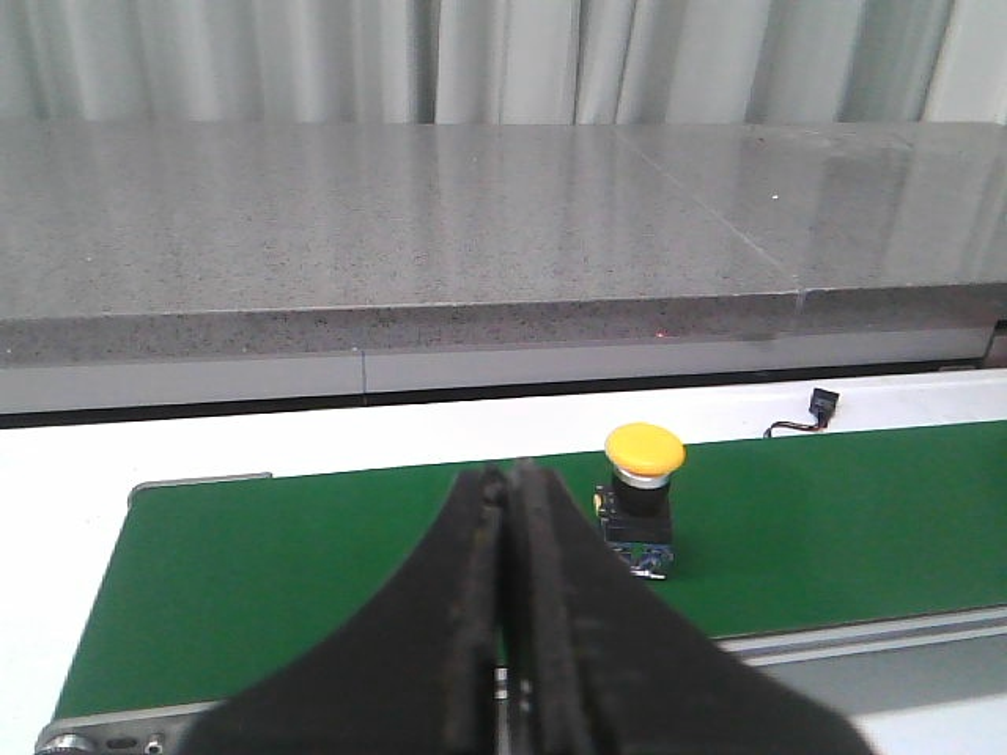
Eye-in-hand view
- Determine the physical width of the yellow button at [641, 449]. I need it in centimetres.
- Probably around 3.8 centimetres.
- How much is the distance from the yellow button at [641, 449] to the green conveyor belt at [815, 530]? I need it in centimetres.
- Approximately 12.6 centimetres.
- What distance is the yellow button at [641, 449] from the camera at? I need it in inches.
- Approximately 15.0 inches.
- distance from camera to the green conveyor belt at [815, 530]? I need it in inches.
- Somewhere near 16.9 inches.
